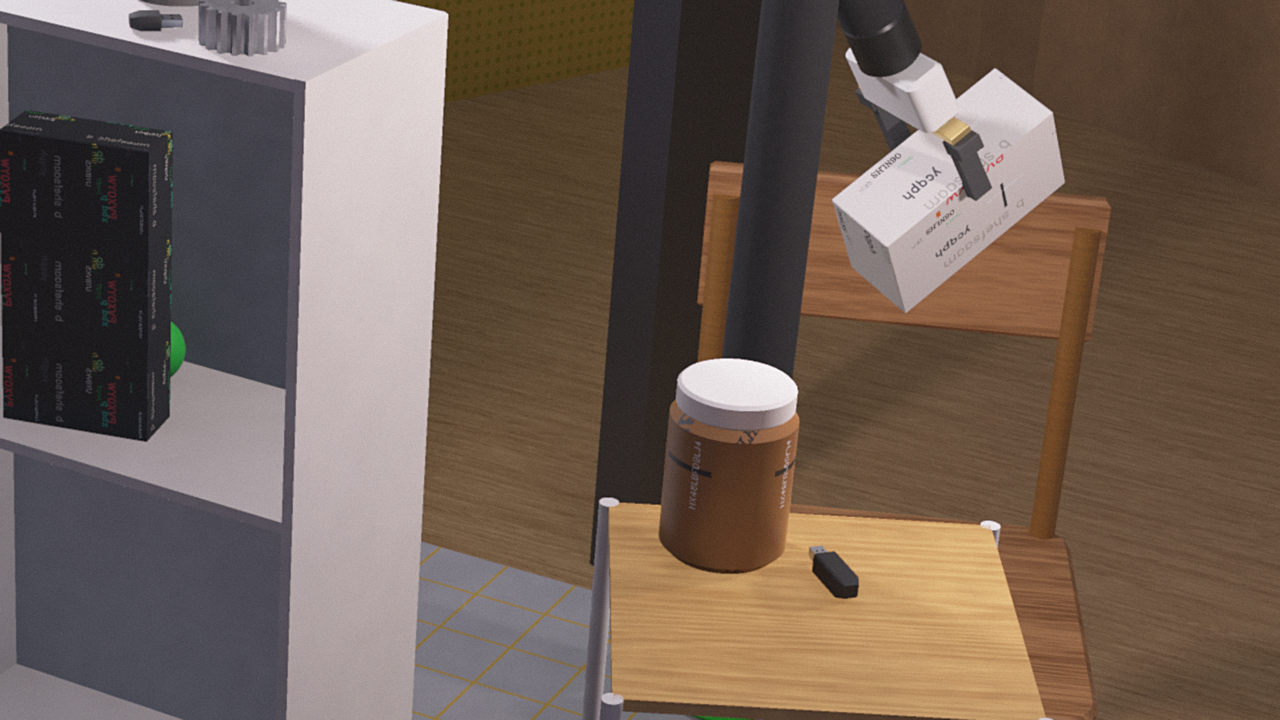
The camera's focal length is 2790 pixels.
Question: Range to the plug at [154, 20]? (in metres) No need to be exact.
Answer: About 1.5 meters

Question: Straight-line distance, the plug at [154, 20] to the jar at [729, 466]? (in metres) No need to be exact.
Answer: About 0.4 meters

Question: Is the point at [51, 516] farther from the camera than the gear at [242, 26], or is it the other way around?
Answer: The point at [51, 516]

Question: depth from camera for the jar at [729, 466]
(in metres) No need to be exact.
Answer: About 1.5 meters

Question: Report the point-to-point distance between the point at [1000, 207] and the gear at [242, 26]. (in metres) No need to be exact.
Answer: About 0.8 meters

